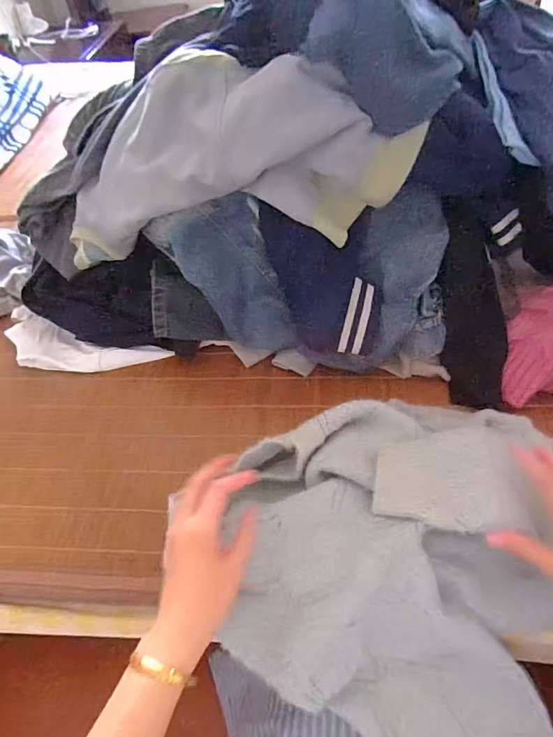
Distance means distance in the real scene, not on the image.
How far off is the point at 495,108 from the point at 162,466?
609 millimetres

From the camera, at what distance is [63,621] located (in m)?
0.48

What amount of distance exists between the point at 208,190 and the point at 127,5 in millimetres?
2246

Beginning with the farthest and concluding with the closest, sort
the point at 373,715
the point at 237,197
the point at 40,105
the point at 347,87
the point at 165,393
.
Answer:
1. the point at 40,105
2. the point at 165,393
3. the point at 237,197
4. the point at 347,87
5. the point at 373,715

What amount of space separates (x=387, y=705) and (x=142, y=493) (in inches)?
13.31

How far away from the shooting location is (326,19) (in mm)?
448

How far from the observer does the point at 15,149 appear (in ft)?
3.83

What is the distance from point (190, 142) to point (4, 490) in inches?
19.47

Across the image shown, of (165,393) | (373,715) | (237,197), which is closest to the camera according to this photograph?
(373,715)

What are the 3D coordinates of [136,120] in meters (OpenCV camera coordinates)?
(-0.179, -0.317, 0.571)

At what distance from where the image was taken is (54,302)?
0.71 meters

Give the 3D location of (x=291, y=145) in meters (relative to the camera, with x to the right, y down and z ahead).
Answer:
(0.017, -0.253, 0.506)

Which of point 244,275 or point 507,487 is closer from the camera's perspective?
point 507,487

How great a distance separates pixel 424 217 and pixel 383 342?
16.8 cm

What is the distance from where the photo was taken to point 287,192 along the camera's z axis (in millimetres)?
528

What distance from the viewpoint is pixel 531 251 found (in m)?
0.60

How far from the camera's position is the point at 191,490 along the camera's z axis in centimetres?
39.5

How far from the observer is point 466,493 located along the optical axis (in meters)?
0.43

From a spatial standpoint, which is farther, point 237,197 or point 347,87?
point 237,197

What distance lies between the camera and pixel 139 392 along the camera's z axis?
25.95 inches

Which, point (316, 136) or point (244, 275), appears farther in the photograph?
point (244, 275)

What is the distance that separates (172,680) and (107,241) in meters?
0.53

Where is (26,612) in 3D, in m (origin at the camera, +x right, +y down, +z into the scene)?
(-0.273, 0.266, 0.487)
